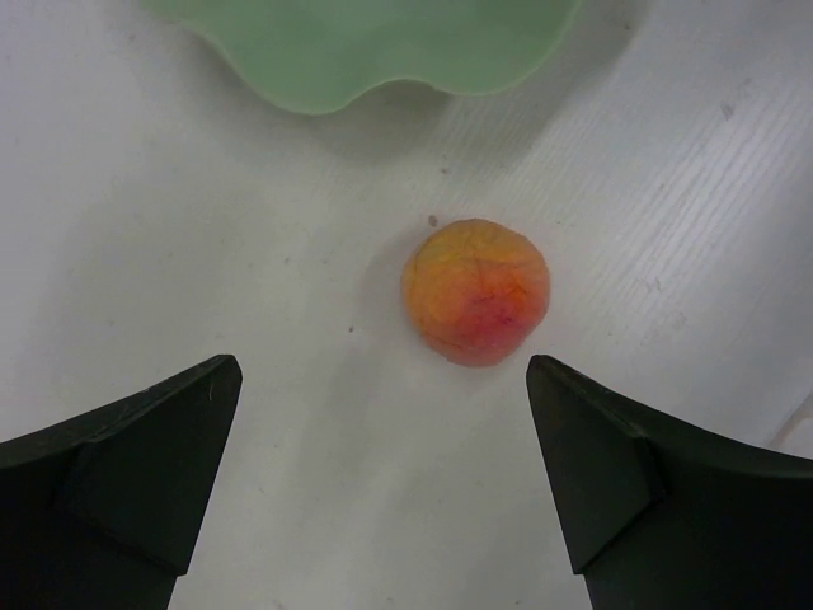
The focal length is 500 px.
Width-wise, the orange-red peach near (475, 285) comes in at 5.9 cm.
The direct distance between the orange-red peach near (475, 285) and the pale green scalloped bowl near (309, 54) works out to 11.4 cm.
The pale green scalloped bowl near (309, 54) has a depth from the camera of 19.7 cm.
